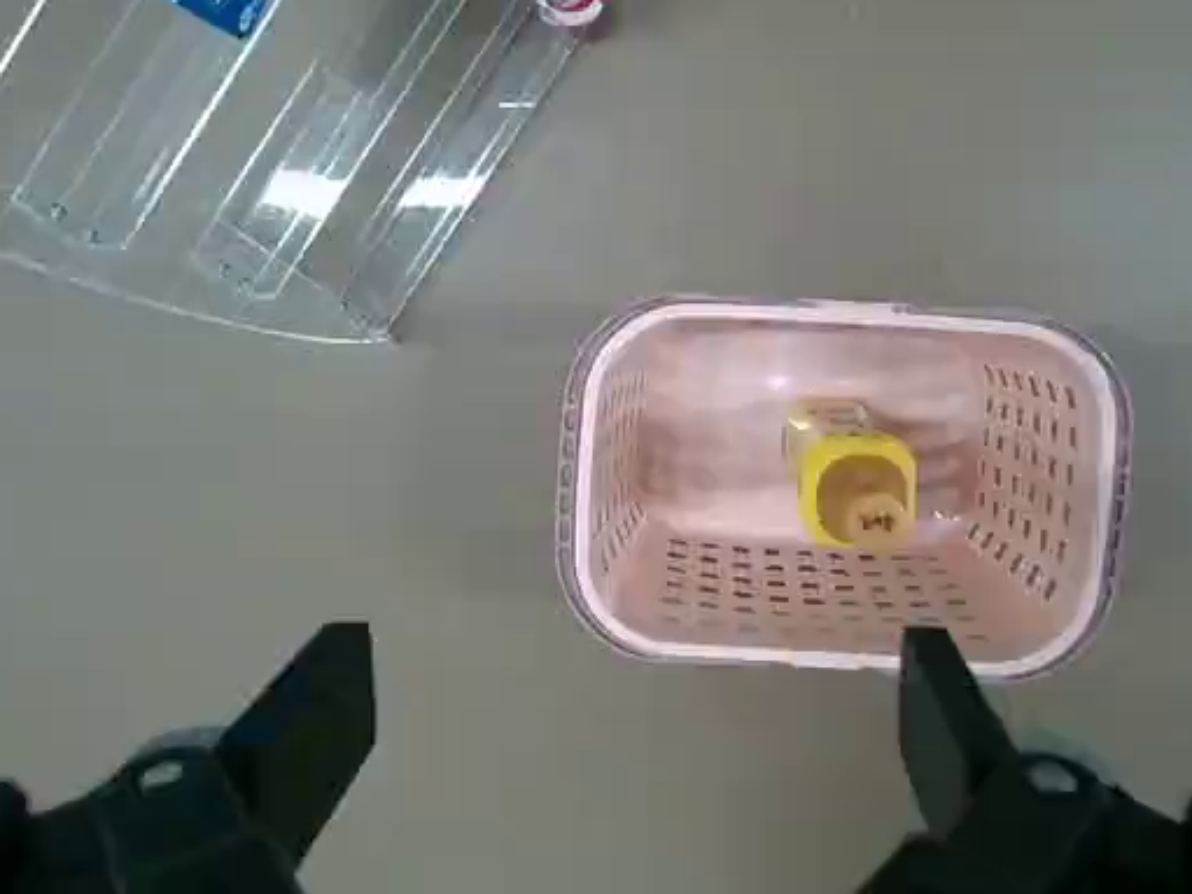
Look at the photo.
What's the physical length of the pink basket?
Roughly 30.0 cm

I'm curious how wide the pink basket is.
Roughly 19.8 cm

